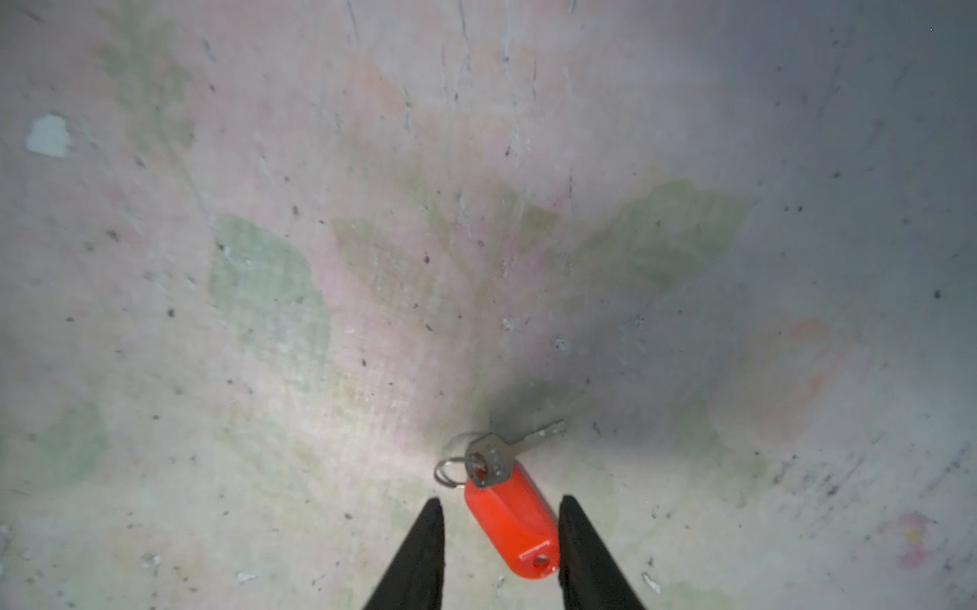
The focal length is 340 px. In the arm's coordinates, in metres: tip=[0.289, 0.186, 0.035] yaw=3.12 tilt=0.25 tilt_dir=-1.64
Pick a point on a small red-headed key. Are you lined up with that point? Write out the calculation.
Small red-headed key: at (507, 505)
Where the gripper would land: (493, 477)
Error right in the image ≈ 0.004 m
Error up in the image ≈ -0.007 m
Image right, in the arm's axes = (cos(yaw), sin(yaw)) = (cos(3.12), sin(3.12)) = (-1.000, 0.022)
Image up, in the arm's axes = (-sin(yaw), cos(yaw)) = (-0.022, -1.000)
Move = error right × image right + error up × image up = 0.004 × (-1.000, 0.022) + (-0.007) × (-0.022, -1.000) = (-0.004, 0.007) m
New position = tip + move = (0.289, 0.186) + (-0.004, 0.007) = (0.285, 0.193) m
Length of the move = √((-0.004)² + 0.007²) = 0.008 m
Lined up (within 0.02 m)? 0.008 < 0.02, so yes
